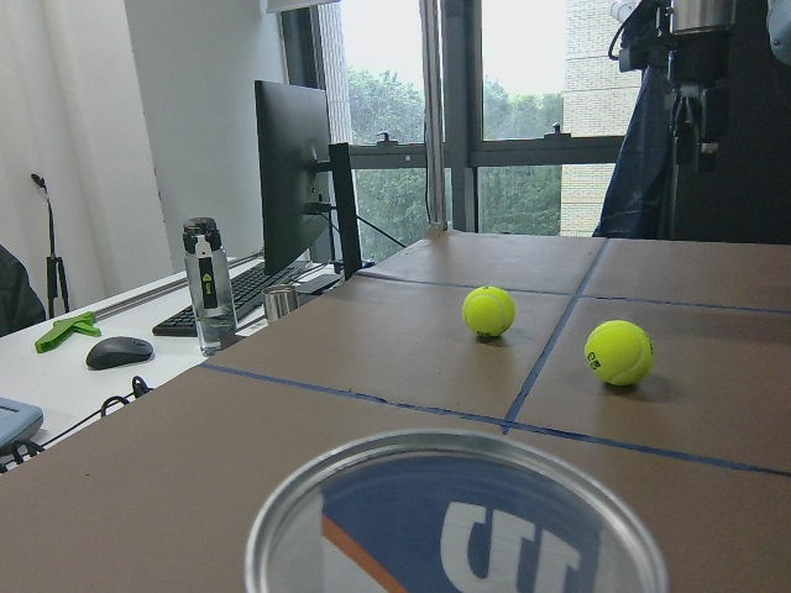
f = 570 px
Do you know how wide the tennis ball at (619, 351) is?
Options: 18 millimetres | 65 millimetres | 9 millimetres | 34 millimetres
65 millimetres
